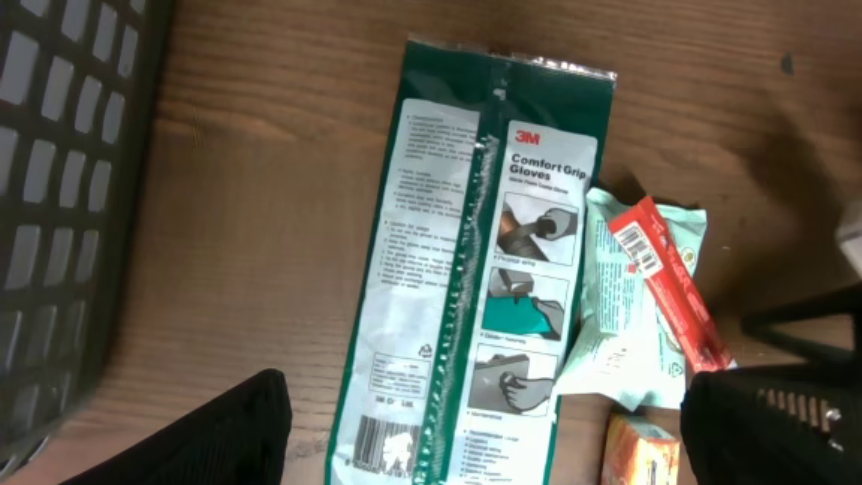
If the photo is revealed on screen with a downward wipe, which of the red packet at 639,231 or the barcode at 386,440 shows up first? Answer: The red packet
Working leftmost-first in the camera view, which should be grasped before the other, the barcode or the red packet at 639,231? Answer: The barcode
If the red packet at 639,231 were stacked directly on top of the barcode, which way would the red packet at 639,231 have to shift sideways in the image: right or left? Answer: Left
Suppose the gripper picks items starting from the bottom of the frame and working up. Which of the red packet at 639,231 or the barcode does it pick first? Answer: The barcode
